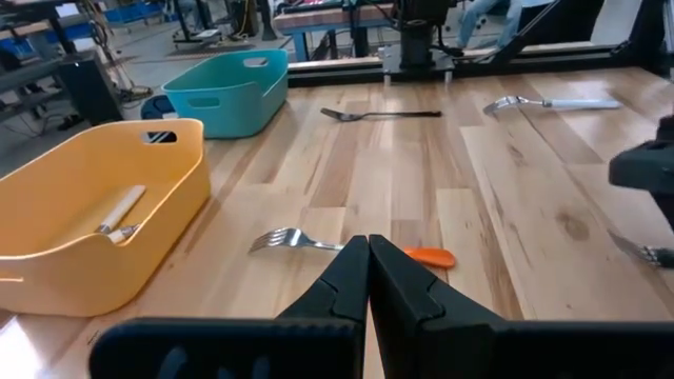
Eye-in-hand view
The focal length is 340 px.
hey which is further back, pixel column 248, row 16 or pixel column 487, row 191
Answer in JSON.

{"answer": "pixel column 248, row 16"}

Give me the direct distance from pixel column 248, row 16 to pixel column 334, row 196. Measure in cm. Answer in JSON.

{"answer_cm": 568}

What distance is pixel column 334, row 196 from the camera at, in cm? Answer in JSON.

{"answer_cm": 36}

Does pixel column 263, row 170 appear deeper in the image than pixel column 617, row 199? Answer in JSON.

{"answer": true}

How far is pixel column 303, row 107 from where the picture was taken, in cm? Answer in JSON.

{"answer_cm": 57}

